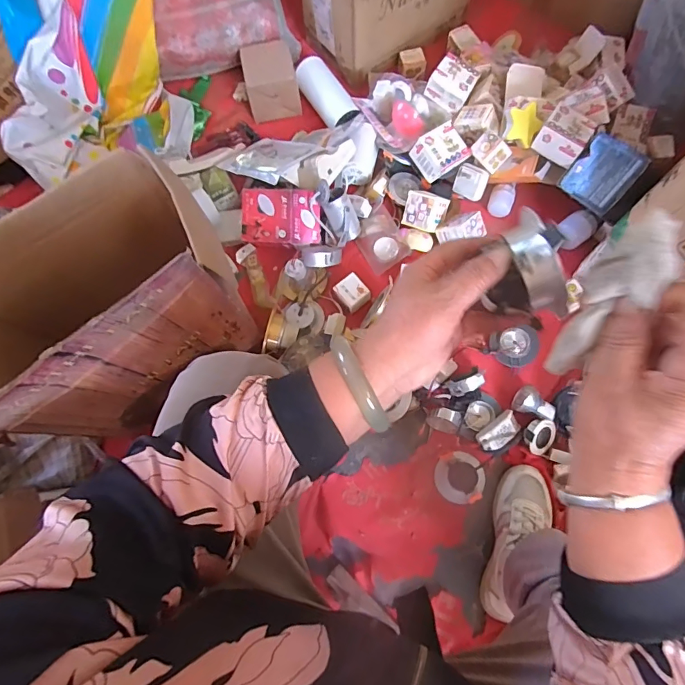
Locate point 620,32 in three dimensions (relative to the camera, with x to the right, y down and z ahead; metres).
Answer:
(0.617, -0.684, 0.954)

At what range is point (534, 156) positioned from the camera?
84.4cm

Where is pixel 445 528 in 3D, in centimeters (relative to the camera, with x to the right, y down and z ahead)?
(18.1, 32.3, 76.1)

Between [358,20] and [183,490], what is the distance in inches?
37.98

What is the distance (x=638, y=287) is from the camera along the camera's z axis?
22.9 centimetres

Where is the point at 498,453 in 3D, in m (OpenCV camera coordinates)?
(0.277, 0.197, 0.771)

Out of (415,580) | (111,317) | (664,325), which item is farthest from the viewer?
(415,580)

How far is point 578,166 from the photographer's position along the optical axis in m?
0.810

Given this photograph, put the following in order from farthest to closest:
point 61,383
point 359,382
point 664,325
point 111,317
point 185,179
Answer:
point 185,179, point 61,383, point 111,317, point 359,382, point 664,325

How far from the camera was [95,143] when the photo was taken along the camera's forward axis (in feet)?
3.168

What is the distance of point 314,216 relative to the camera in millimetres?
877

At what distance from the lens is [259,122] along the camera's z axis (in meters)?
1.022

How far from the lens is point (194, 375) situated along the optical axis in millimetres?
405

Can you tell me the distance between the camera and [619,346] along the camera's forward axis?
239 mm

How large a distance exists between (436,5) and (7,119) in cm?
91.8

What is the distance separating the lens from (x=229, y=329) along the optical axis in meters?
0.714

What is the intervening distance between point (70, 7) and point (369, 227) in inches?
27.90

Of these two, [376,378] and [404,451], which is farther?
[404,451]

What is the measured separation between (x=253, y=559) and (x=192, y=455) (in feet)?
0.500

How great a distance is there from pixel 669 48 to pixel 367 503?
1020 millimetres

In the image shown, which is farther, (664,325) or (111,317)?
(111,317)

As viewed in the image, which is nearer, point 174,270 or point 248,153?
point 174,270

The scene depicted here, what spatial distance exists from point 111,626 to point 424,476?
636mm
